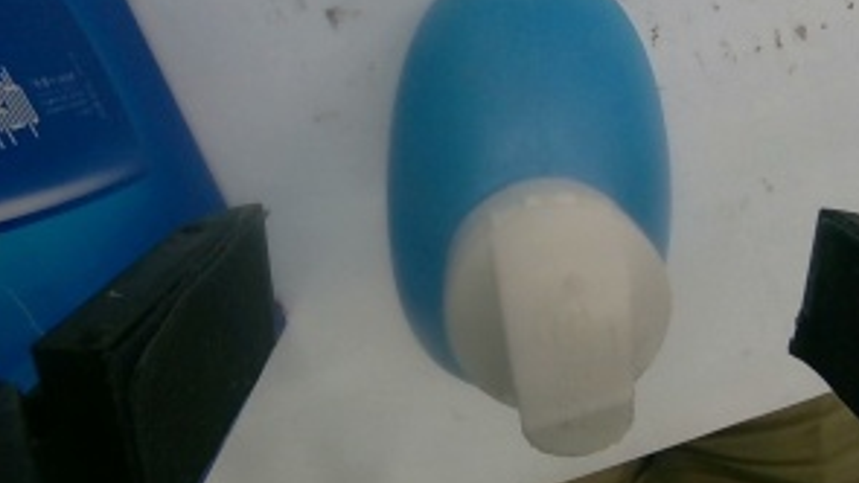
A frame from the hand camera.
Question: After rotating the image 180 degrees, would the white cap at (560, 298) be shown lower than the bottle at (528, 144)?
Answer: No.

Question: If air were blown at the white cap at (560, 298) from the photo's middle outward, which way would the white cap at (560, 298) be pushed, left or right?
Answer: Right.

